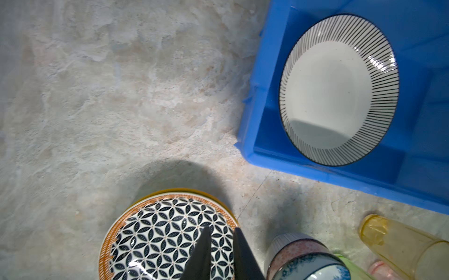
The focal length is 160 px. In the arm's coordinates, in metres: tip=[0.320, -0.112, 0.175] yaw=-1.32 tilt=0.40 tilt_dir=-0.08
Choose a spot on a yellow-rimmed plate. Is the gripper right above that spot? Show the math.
Yellow-rimmed plate: pixel (183, 192)
Where the gripper would land: (205, 166)
Error right in the image ≈ -0.033 m
Error up in the image ≈ -0.023 m
Image right, in the arm's axes = (cos(yaw), sin(yaw)) = (cos(-1.32), sin(-1.32)) = (0.248, -0.969)
Image up, in the arm's axes = (-sin(yaw), cos(yaw)) = (0.969, 0.248)
Move = error right · image right + error up · image up = -0.033 · (0.248, -0.969) + (-0.023) · (0.969, 0.248) = (-0.030, 0.026) m
New position = tip + move = (0.320, -0.112) + (-0.030, 0.026) = (0.290, -0.086) m
Distance to move = √((-0.030)² + 0.026²) = 0.040 m
Lined up (within 0.02 m)? 0.040 ≥ 0.02, so no
